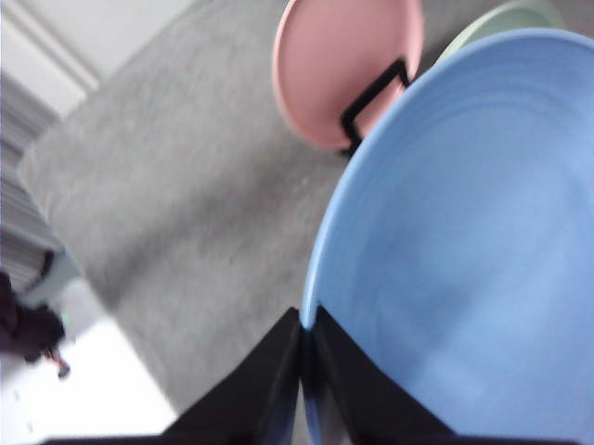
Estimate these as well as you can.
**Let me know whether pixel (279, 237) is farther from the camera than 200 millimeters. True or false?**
true

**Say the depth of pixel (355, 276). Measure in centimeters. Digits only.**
15.3

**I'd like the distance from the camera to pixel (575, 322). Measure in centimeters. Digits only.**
18.9

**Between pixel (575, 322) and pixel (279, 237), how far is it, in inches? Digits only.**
13.8

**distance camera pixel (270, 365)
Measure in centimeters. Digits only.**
8.8

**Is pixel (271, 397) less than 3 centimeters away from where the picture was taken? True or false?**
false

